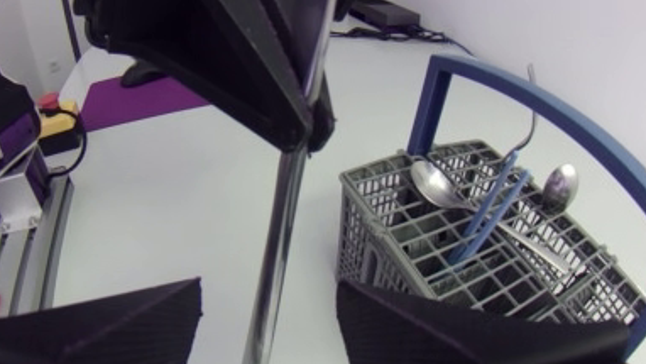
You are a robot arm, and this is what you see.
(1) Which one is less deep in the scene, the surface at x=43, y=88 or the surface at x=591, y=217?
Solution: the surface at x=591, y=217
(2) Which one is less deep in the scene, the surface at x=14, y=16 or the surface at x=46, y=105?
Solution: the surface at x=46, y=105
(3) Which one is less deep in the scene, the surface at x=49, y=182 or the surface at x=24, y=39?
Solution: the surface at x=49, y=182
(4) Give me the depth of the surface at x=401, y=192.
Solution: 274 millimetres
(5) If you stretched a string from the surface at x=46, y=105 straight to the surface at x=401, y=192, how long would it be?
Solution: 542 millimetres
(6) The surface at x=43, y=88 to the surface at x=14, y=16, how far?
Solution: 667 millimetres
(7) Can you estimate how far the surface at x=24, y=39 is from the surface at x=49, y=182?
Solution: 2565 millimetres
